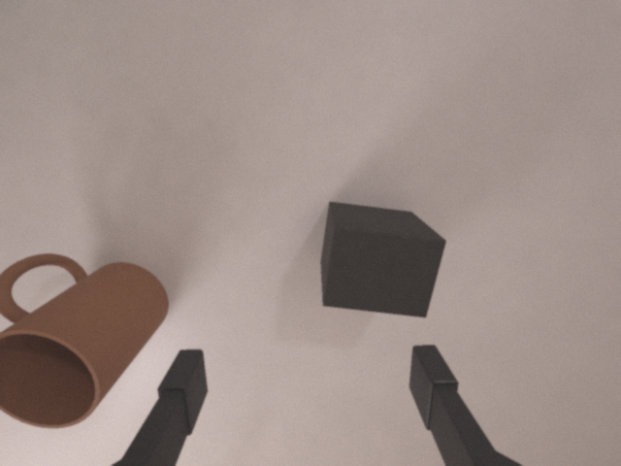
The sideways correction needed to align the end effector with the mug is 157 mm left.
For the fingers to line up with the block, the hand should shift 49 mm right.
Relative to the gripper, the spot at column 83, row 216 is on the left.
Measured from the fingertips in the gripper frame, the spot at column 369, row 101 lies 52 mm right, 121 mm up and 172 mm forward.
The lateral move that lines the hand up with the spot at column 68, row 430 is 276 mm left.
Per the wrist feed, pointing the jaws at the block needs a move up.
